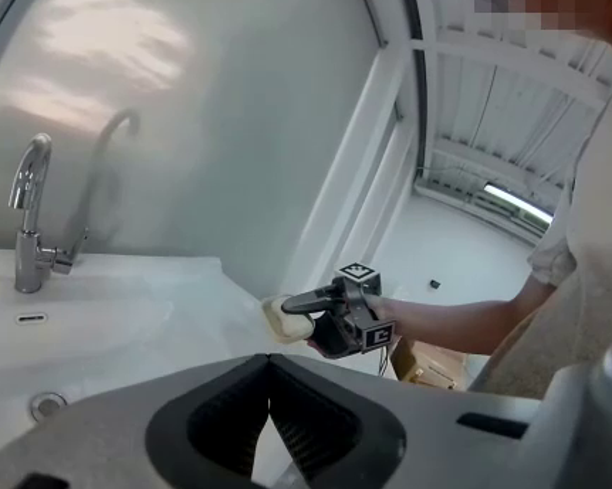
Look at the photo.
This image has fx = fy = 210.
The z-distance from the camera to the surface at (310, 250) is 144 centimetres.
Of the two, the surface at (198, 306) and the surface at (175, 379), the farther is the surface at (198, 306).
Seen from the camera, the surface at (95, 321) lies at a depth of 26 centimetres.
Between the surface at (355, 247) and the surface at (142, 201), the one that lies farther from the camera is the surface at (355, 247).
From the viewpoint of this photo, the surface at (208, 370) is 8 centimetres away.
The real-world distance between the surface at (175, 379) and the surface at (310, 250) is approximately 138 centimetres.
The vector from the surface at (142, 201) to the surface at (208, 370) has a length of 61 centimetres.
